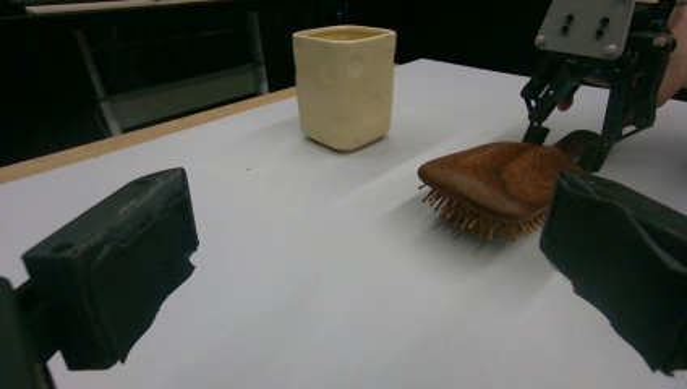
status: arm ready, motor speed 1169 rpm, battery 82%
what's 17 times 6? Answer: 102
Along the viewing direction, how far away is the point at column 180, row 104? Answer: 168.2 centimeters.
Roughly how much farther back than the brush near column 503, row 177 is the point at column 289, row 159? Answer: 11.7 centimeters.
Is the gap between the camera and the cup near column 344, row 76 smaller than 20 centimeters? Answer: No.
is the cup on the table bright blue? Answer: No, it's pale yellow or cream
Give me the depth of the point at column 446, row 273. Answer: 22.7 centimeters.
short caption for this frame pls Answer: Gripper holding a brush near a cup
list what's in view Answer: A cream cup, a wooden hairbrush, a black gripper holding the brush, two dark jaws in the foreground, a white tabletop and part of a hand.
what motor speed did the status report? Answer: 1169 rpm
